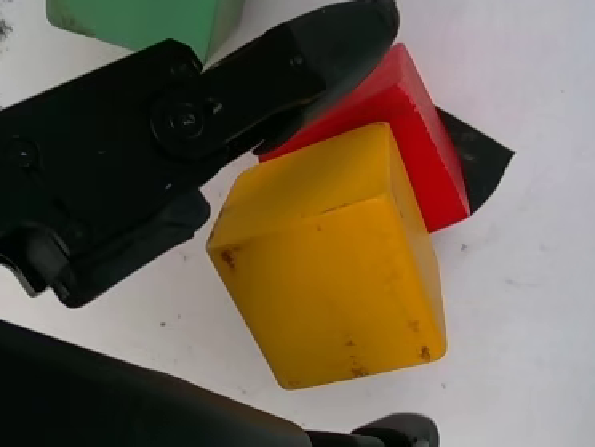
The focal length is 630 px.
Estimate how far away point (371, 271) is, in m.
0.146
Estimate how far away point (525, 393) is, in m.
0.282
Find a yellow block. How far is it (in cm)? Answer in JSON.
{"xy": [319, 245], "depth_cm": 14.5}
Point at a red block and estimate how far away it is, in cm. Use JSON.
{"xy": [394, 96], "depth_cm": 17.0}
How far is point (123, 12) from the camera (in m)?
0.171
